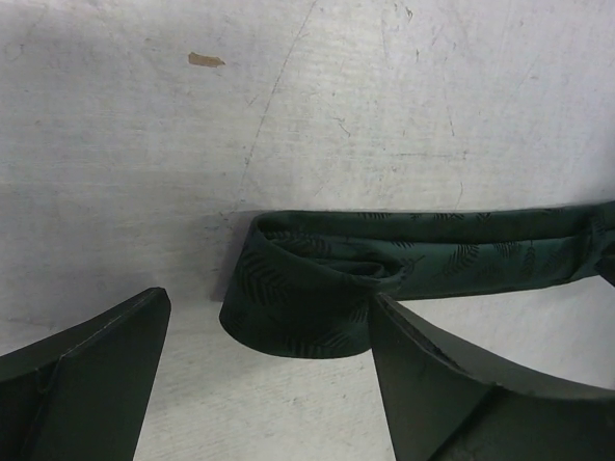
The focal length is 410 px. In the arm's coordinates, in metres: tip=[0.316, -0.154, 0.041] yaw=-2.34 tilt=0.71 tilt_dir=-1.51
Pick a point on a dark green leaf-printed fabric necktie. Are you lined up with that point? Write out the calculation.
Dark green leaf-printed fabric necktie: pixel (309, 270)
Where the gripper would land, going straight down: (266, 300)
Gap right in the picture ≈ 0.013 m
Gap up in the picture ≈ 0.013 m
Picture right, in the arm's axes = (cos(yaw), sin(yaw)) = (cos(-2.34), sin(-2.34)) = (-0.696, -0.718)
Picture up, in the arm's axes = (-sin(yaw), cos(yaw)) = (0.718, -0.696)
Move = gap right * picture right + gap up * picture up = 0.013 * (-0.696, -0.718) + 0.013 * (0.718, -0.696) = (0.000, -0.018) m
New position = tip + move = (0.316, -0.154) + (0.000, -0.018) = (0.316, -0.172) m
Distance to move = sqrt(0.000^2 + (-0.018)^2) = 0.018 m
Lined up (within 0.02 m)? 0.018 < 0.02, so yes
